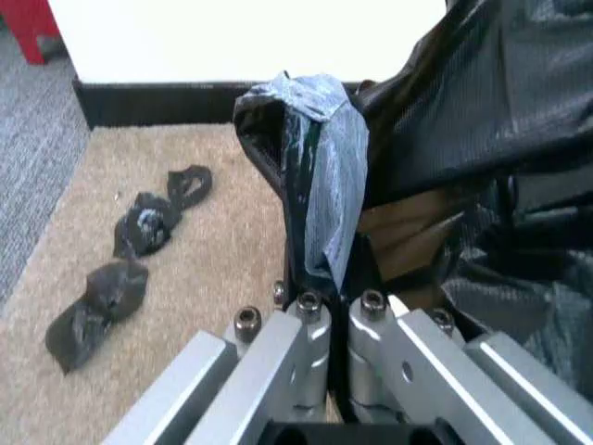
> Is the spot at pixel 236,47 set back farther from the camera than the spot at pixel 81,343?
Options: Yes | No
Yes
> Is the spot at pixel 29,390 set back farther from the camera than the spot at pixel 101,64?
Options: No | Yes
No
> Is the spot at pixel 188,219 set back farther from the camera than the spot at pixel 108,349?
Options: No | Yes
Yes
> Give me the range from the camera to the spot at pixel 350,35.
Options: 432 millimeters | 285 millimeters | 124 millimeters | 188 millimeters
432 millimeters
